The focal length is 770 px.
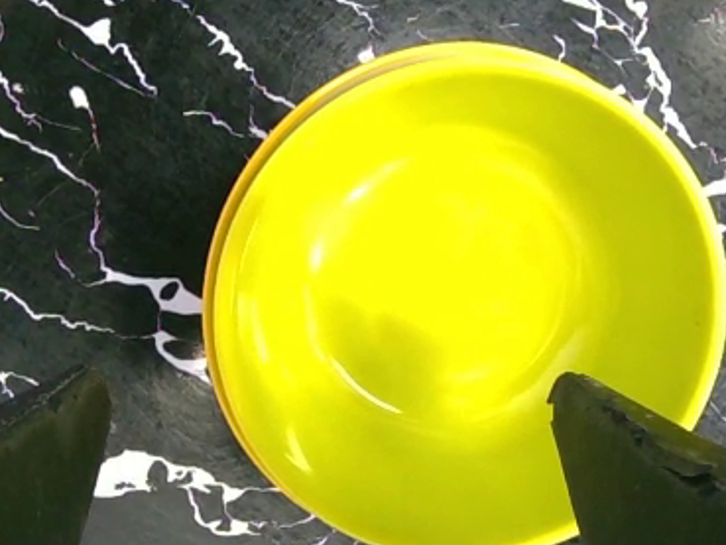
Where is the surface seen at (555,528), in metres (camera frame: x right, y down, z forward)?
(0.028, 0.037, 0.111)

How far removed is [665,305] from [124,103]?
0.545 ft

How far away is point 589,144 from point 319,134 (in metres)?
0.063

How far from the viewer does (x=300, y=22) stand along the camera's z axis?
0.239 metres

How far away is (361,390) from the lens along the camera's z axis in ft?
0.678

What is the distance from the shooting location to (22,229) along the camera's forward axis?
23.7 cm

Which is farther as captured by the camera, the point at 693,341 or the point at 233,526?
the point at 233,526

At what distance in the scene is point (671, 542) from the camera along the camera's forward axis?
0.078 m

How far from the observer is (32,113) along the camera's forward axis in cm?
23.3

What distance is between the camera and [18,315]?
240 millimetres

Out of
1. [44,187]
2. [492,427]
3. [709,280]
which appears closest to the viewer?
[709,280]

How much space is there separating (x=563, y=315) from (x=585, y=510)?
0.117 meters

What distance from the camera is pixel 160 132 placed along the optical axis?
0.238 metres

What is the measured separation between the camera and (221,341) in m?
0.166

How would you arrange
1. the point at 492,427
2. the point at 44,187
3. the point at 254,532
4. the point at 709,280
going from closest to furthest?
the point at 709,280
the point at 492,427
the point at 44,187
the point at 254,532

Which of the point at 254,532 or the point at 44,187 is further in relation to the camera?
the point at 254,532

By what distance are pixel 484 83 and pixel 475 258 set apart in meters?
0.058

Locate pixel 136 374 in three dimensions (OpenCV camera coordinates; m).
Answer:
(-0.073, 0.033, 0.246)

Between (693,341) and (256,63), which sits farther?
(256,63)

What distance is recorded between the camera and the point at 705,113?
25.7cm

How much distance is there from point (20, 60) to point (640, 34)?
0.196 m

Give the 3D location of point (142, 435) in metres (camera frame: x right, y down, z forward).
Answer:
(-0.072, 0.054, 0.248)
